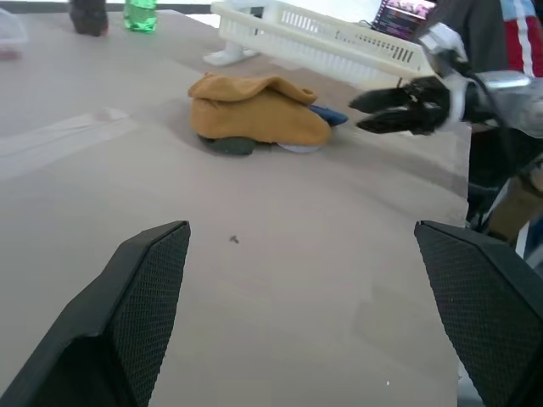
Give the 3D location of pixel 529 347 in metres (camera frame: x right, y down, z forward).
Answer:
(0.047, 0.026, 0.060)

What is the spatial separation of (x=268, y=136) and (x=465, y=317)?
1.095 ft

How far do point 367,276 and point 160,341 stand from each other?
0.220 m

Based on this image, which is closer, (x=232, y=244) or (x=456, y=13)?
(x=232, y=244)

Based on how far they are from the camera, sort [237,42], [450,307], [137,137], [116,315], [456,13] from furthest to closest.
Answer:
1. [456,13]
2. [237,42]
3. [137,137]
4. [450,307]
5. [116,315]

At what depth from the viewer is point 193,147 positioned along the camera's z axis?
14.13 inches

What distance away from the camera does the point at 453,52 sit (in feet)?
1.157

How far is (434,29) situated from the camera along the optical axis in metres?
0.347

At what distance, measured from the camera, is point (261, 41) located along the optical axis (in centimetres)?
52.1

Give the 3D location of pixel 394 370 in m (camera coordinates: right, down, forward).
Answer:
(0.078, 0.105, 0.214)

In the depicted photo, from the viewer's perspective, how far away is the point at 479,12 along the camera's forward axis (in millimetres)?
853

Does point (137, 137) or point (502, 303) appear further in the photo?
point (137, 137)

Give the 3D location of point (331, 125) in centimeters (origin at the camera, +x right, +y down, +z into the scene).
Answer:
(8.2, -11.6, 47.2)

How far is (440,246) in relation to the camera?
0.296 feet

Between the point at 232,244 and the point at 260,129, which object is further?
the point at 260,129

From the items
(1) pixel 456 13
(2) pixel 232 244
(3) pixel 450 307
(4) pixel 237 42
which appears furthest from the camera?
(1) pixel 456 13

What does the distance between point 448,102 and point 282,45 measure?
0.262 metres

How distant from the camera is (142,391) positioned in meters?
0.067

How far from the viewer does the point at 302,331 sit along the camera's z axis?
0.220 m

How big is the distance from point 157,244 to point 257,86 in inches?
13.22

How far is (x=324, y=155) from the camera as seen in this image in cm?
41.3

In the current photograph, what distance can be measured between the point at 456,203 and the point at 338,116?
0.191 meters

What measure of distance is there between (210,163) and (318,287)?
17.1cm
